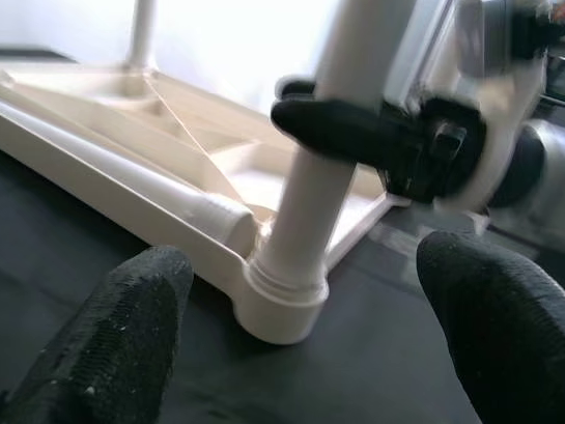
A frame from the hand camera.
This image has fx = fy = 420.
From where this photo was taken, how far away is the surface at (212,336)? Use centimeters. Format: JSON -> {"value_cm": 25.9}
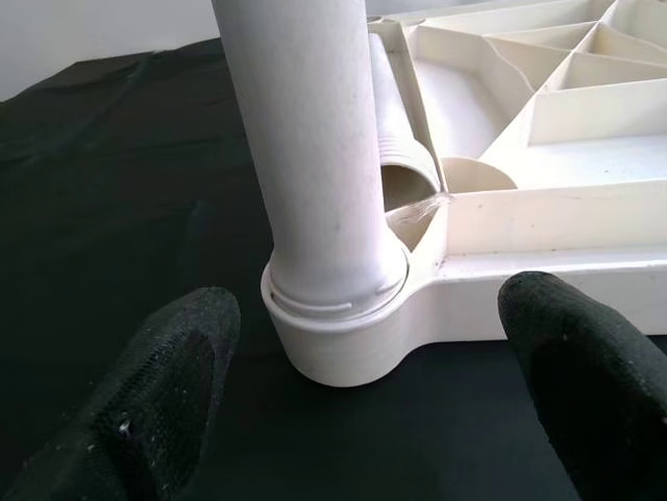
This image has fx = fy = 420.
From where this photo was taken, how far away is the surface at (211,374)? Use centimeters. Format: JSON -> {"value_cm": 8.1}
